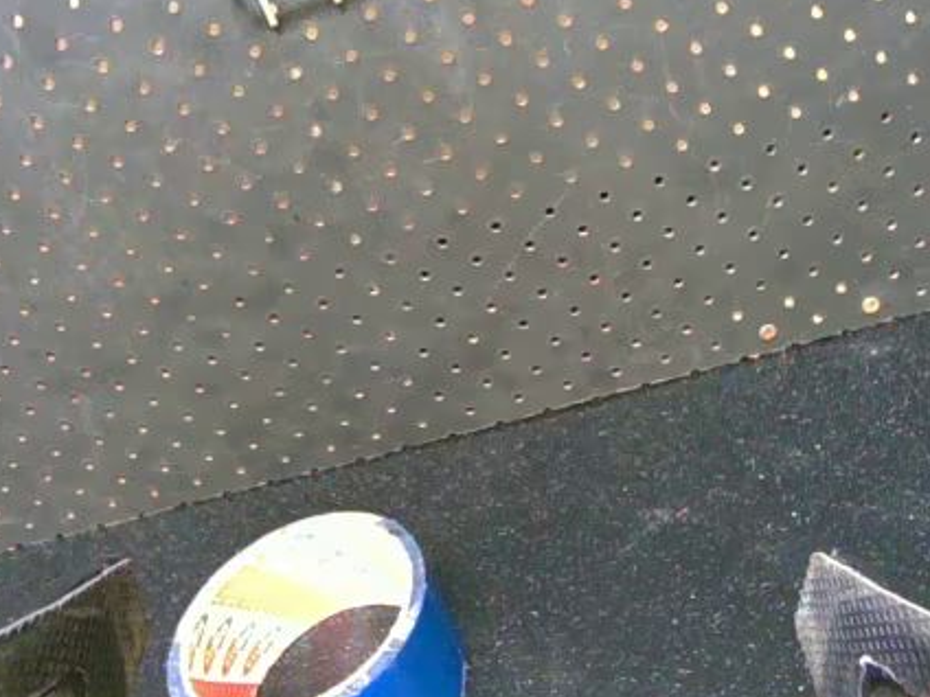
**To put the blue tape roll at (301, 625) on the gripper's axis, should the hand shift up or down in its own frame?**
down

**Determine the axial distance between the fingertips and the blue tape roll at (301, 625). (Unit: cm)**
12.9

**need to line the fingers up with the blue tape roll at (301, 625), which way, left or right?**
left

